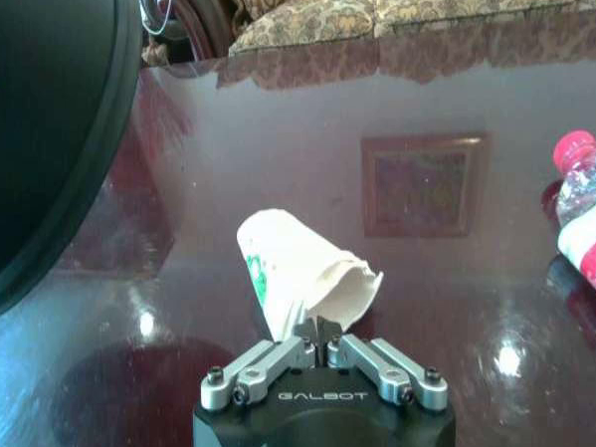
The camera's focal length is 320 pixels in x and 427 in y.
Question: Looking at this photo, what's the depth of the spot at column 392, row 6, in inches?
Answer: The camera is 42.7 inches from the spot at column 392, row 6.

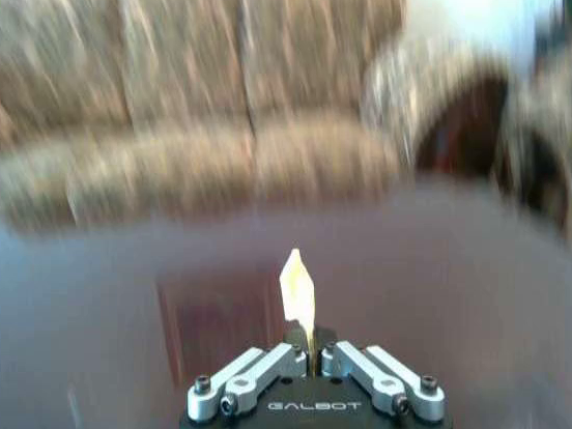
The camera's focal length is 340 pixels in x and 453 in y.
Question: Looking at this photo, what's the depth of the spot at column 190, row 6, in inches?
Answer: The camera is 59.0 inches from the spot at column 190, row 6.

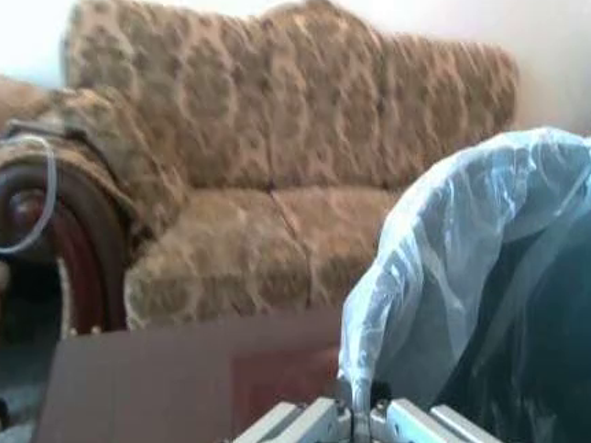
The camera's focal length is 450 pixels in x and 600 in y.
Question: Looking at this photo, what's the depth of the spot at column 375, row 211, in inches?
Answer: The camera is 67.2 inches from the spot at column 375, row 211.

